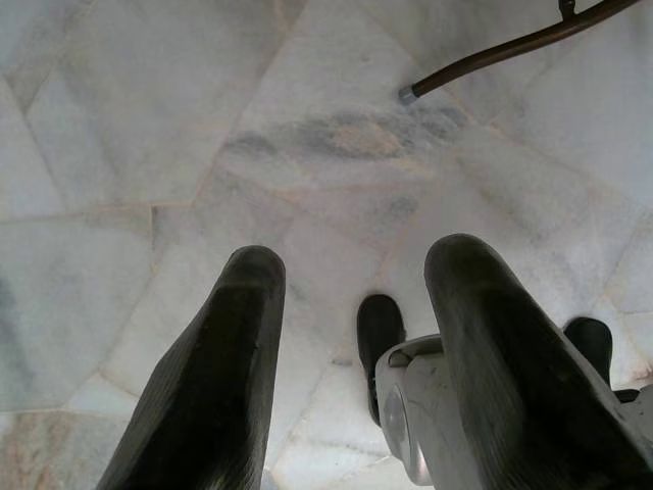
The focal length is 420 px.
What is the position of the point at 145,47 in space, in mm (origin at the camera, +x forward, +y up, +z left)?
(688, 330, 310)

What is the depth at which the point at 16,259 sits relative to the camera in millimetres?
673

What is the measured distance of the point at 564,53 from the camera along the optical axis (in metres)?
0.653

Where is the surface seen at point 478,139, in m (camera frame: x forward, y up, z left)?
(0.651, 0.166, -0.231)

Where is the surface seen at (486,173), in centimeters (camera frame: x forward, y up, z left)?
(64.7, 11.3, -24.2)

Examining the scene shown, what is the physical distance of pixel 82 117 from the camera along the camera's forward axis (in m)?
0.684

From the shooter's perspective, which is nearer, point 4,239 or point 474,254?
point 474,254

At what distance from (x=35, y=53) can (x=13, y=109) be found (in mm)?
103

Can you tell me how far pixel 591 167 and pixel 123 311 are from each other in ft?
2.521

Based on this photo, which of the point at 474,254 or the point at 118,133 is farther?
the point at 118,133

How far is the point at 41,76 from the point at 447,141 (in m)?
0.684

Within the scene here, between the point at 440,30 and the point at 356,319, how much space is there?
1.571ft

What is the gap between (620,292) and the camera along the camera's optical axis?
24.84 inches

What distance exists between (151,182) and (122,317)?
0.726 ft

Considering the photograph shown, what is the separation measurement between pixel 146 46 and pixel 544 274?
74.1 centimetres

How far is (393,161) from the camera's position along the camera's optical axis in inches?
25.69

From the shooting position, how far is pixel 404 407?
0.328 m

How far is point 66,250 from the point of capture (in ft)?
2.197

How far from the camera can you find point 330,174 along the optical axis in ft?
2.150

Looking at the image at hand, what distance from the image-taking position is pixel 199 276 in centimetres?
65.4

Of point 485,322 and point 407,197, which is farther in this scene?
point 407,197
